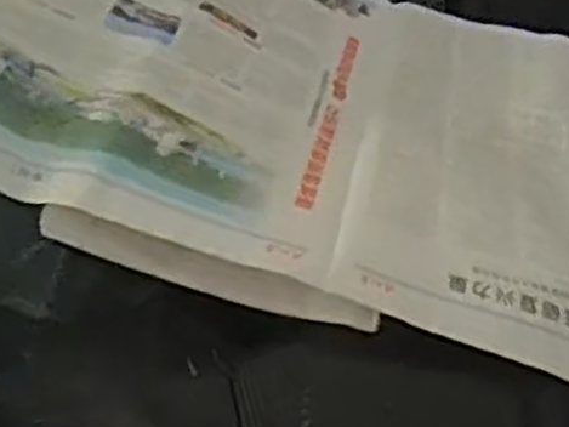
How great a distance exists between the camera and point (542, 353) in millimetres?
704

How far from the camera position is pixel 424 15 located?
3.595 feet

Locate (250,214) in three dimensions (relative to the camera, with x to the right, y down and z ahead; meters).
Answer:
(-0.027, 0.000, 0.736)

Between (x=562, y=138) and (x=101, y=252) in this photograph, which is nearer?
(x=101, y=252)

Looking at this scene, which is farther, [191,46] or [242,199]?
[191,46]

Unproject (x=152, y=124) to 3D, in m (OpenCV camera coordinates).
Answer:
(-0.112, -0.076, 0.762)

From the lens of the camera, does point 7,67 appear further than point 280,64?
No

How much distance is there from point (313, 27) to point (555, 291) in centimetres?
41.0

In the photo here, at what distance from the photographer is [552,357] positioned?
704 mm

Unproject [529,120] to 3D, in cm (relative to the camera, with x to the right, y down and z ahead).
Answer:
(26.5, -10.0, 95.4)

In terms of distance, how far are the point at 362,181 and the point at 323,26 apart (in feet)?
0.846

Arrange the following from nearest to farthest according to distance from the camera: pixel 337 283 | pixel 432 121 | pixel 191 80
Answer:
pixel 337 283, pixel 191 80, pixel 432 121

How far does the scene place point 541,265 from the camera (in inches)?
29.89

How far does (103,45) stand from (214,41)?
10.8cm

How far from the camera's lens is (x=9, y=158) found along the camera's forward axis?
0.718 meters

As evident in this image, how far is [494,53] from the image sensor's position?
104.9 cm

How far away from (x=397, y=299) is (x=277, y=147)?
0.619 feet

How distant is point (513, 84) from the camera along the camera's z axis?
1.001 m

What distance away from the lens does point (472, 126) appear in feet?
3.075

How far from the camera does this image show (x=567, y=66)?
3.366 ft

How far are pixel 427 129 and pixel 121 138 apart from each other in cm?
33.0

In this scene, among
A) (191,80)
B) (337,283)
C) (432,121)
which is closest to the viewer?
(337,283)

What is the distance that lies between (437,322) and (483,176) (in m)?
0.212
